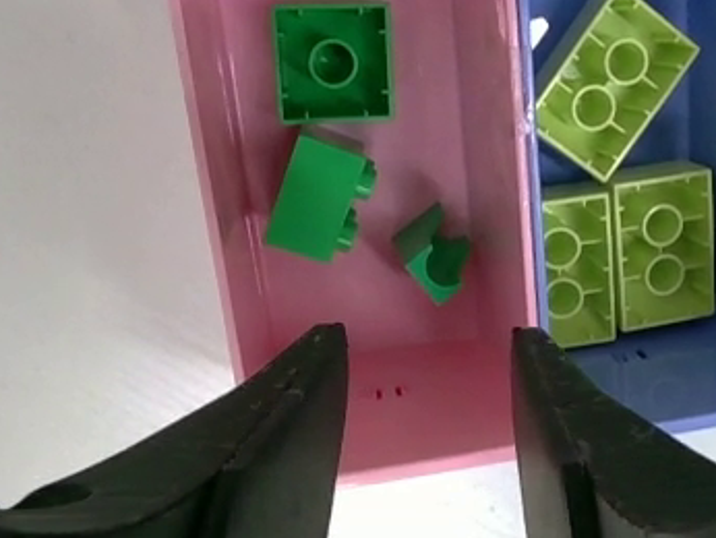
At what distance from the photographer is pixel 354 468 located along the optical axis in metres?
0.20

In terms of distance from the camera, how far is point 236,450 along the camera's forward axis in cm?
9.1

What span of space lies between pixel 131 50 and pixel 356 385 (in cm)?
11.8

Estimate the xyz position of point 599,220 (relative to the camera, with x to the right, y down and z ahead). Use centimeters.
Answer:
(7.2, -1.5, 23.7)

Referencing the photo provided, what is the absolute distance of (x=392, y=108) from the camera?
22.4cm

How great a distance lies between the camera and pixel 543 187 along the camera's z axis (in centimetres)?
24.5

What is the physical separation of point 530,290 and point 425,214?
0.07 metres

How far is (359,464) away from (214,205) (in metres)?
0.07

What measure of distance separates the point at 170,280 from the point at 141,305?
0.040 ft

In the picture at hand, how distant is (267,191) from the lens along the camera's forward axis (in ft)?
0.81

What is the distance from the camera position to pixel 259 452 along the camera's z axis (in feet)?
0.30

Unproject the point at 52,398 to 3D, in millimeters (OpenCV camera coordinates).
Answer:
(-96, 41, 271)

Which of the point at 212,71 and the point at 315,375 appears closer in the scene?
the point at 315,375

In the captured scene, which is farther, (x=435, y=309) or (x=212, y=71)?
(x=435, y=309)

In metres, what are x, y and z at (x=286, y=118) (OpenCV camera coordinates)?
(-0.019, -0.042, 0.229)

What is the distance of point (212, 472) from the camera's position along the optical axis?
8.4cm

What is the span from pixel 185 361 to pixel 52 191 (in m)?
0.07

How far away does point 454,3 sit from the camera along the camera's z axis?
0.774ft

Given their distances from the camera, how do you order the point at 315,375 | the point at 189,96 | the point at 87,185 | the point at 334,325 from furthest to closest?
1. the point at 87,185
2. the point at 189,96
3. the point at 334,325
4. the point at 315,375

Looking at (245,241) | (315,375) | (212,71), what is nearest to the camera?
(315,375)

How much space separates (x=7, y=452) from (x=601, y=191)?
0.21 metres

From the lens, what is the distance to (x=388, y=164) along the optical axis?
0.25 metres
